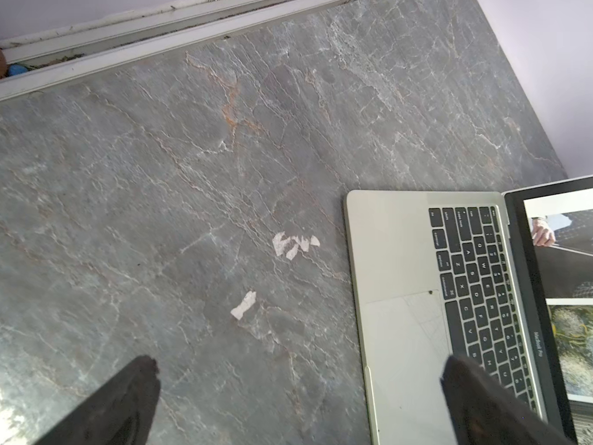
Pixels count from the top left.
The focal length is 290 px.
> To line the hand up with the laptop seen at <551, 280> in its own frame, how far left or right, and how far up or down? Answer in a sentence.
The in-plane displacement from the gripper axis to the laptop seen at <551, 280> amounts to 26.3 centimeters right and 11.1 centimeters down.
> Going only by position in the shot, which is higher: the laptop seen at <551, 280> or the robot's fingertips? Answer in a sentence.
The laptop seen at <551, 280> is higher in the shot.
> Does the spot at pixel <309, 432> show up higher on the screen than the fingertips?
No.
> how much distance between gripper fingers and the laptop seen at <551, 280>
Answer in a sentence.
The laptop seen at <551, 280> is located 33.5 centimeters from the end effector's fingertips.
